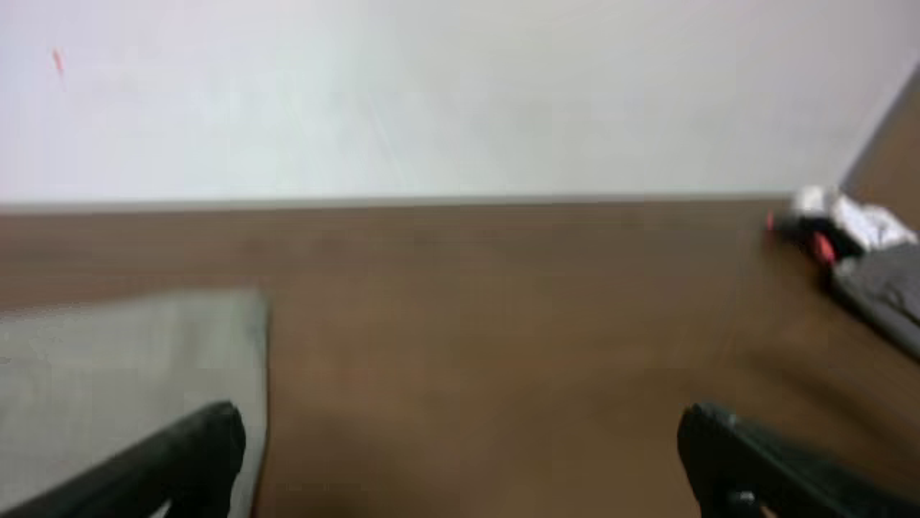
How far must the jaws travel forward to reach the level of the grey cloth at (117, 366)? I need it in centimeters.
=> ~20.6 centimeters
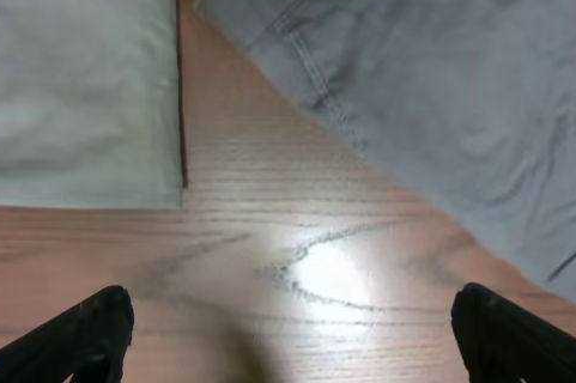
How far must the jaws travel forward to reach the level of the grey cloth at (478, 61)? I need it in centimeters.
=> ~18.2 centimeters
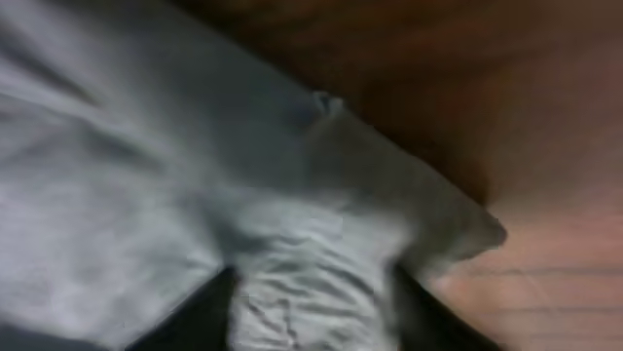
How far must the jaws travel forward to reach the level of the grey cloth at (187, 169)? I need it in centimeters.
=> ~1.4 centimeters
